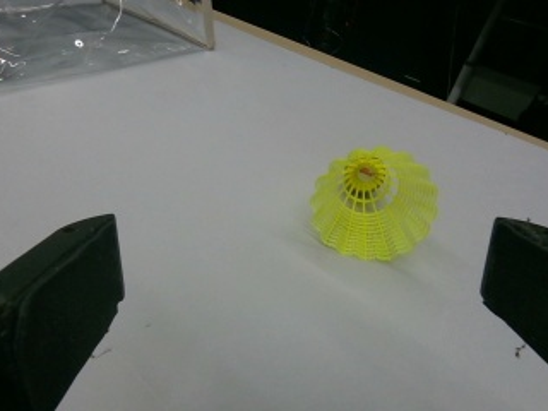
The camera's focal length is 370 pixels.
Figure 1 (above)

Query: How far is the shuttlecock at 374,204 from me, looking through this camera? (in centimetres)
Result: Close to 23.5 centimetres.
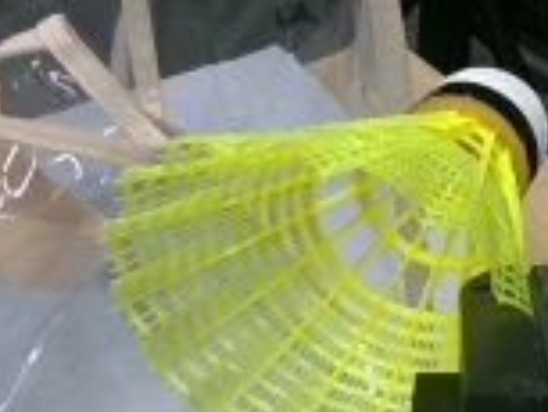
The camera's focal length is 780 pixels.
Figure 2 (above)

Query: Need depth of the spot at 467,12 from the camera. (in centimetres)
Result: Somewhere near 152.2 centimetres.
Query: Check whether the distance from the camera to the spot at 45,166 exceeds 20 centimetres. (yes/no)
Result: Yes.
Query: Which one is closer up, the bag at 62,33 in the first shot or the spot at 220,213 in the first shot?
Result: The spot at 220,213 in the first shot.
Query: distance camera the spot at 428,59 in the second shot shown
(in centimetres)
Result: It's about 160.7 centimetres away.
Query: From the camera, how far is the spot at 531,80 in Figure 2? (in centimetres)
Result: 166.4 centimetres or so.
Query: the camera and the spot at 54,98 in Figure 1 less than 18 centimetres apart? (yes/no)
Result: No.
